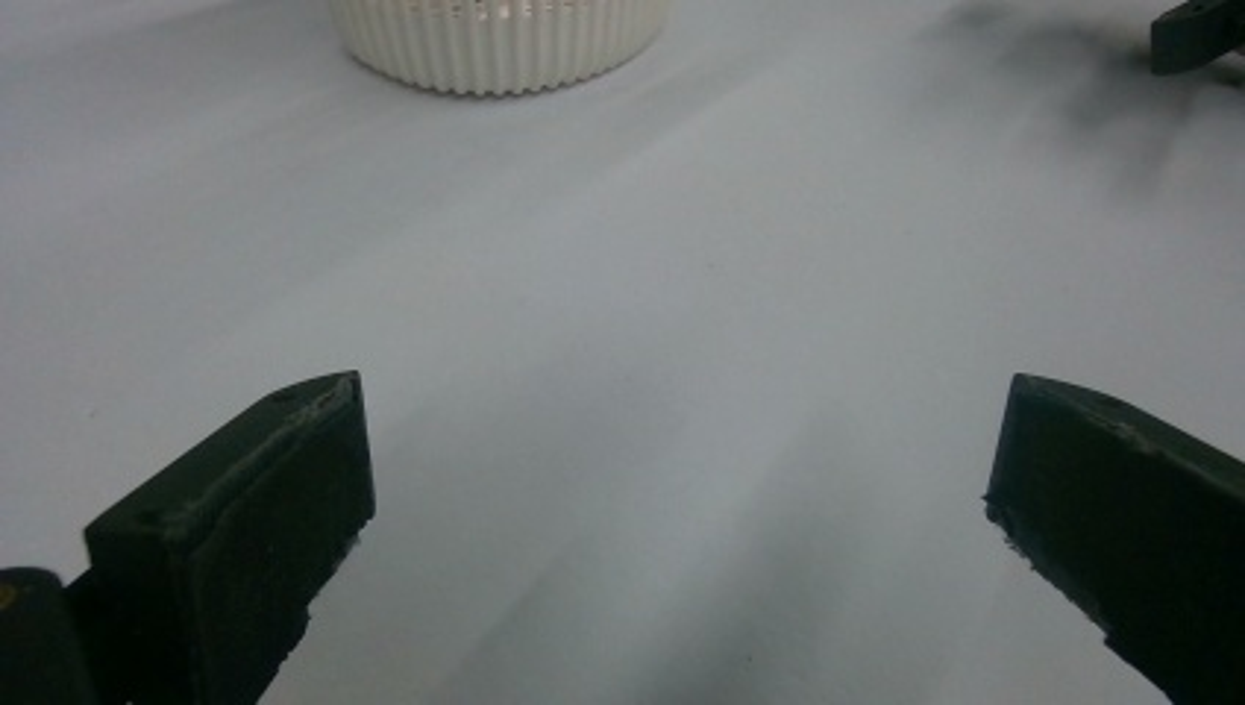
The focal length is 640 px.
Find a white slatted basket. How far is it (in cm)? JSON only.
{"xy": [477, 48], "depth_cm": 22.6}
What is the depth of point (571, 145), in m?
0.232
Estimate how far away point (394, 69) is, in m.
0.240
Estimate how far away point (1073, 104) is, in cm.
28.4
